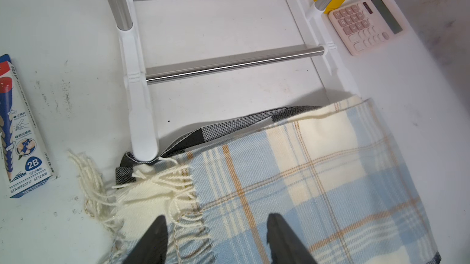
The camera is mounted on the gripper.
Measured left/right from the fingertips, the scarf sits 11.5 cm right.
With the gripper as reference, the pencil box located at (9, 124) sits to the left.
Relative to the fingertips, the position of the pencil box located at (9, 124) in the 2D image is higher.
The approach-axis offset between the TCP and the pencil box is 17.2 cm.
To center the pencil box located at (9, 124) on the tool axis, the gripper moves 28.4 cm left and 5.4 cm down.
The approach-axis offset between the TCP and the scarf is 17.0 cm.
